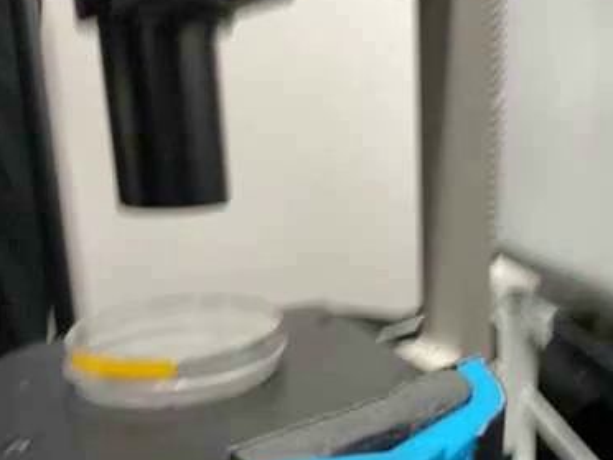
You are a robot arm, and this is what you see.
dish (x, y) - (200, 358)
